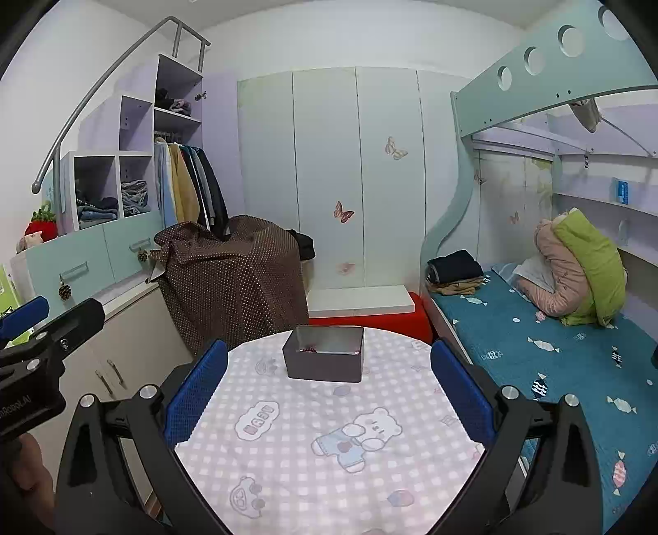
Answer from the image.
the surface at x=292, y=238 depth beyond the surface at x=268, y=339:
666 mm
the grey rectangular metal box at x=325, y=354 depth beyond the round checked-cloth desk at x=329, y=453:
146 mm
the surface at x=225, y=218 depth beyond the surface at x=291, y=255:
270 mm
the surface at x=223, y=145 depth beyond the surface at x=143, y=110:
533 mm
the surface at x=385, y=75 depth estimate:
1232 mm
line length the surface at x=385, y=75 to the round checked-cloth desk at x=329, y=453:
1788 mm
